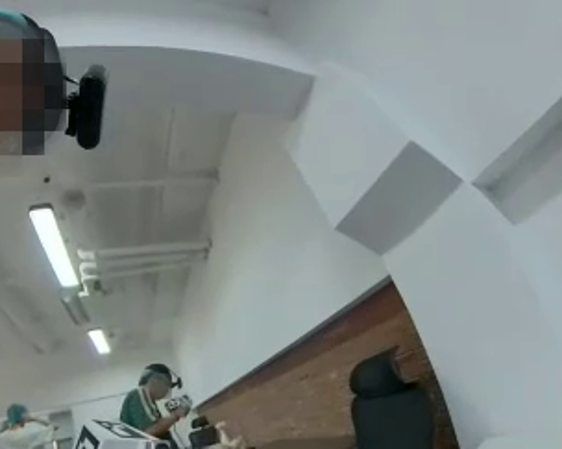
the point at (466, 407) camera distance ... 0.7 m
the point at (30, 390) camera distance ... 3.1 m
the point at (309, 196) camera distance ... 1.5 m
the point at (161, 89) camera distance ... 1.0 m
